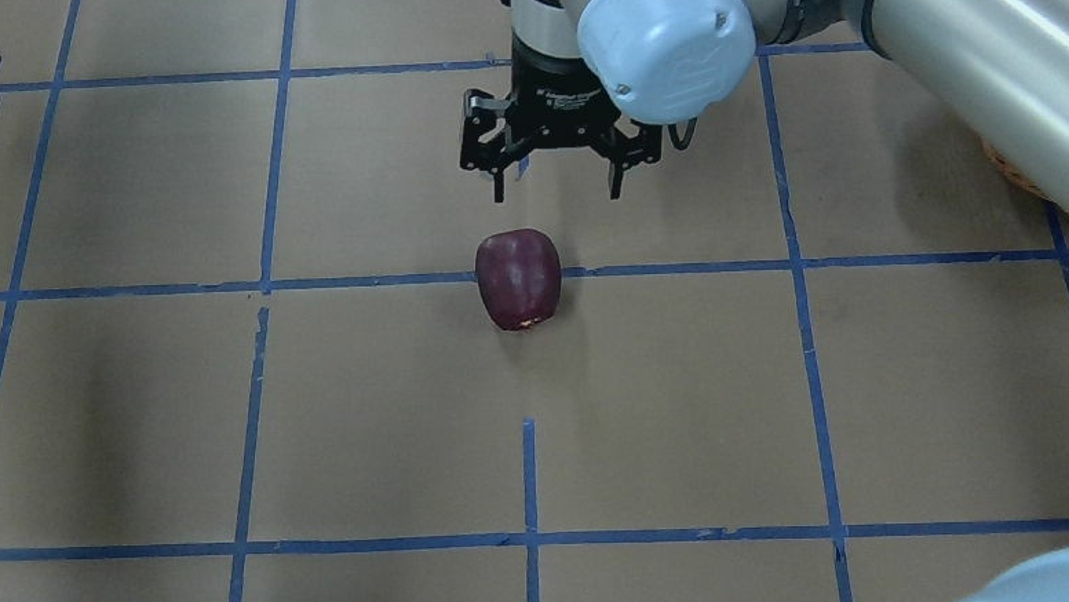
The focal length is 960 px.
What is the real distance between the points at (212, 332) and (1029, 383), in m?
0.72
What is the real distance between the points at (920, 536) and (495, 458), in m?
0.35
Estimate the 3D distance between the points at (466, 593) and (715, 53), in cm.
49.4
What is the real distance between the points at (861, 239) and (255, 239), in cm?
56.5
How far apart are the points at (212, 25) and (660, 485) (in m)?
0.67
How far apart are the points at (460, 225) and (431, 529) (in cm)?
28.3
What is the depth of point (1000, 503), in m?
0.78
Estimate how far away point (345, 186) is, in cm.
93.8
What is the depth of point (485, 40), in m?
0.99
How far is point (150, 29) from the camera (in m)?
1.03
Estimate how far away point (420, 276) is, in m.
0.90
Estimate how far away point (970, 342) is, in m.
0.83
